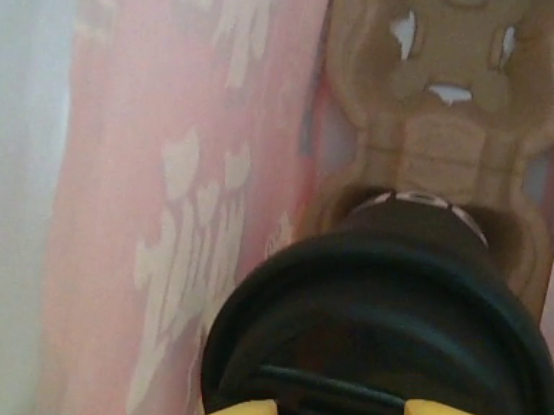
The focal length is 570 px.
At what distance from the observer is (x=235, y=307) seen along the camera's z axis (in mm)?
121

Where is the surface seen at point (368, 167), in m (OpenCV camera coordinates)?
(0.037, -0.016, 0.226)

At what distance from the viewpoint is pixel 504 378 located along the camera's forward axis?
0.352 ft

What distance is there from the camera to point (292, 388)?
11.1 centimetres

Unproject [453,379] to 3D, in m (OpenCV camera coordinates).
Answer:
(0.034, 0.033, 0.105)

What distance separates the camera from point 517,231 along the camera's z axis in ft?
0.696

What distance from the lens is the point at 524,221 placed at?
0.692 ft

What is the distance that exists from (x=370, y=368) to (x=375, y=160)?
0.425 ft

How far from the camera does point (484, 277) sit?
0.111 metres

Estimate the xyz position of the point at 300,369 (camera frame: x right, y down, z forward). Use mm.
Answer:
(5, 32, 111)

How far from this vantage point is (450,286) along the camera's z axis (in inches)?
4.43

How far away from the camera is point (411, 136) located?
0.223 metres

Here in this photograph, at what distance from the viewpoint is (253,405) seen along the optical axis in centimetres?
8.7
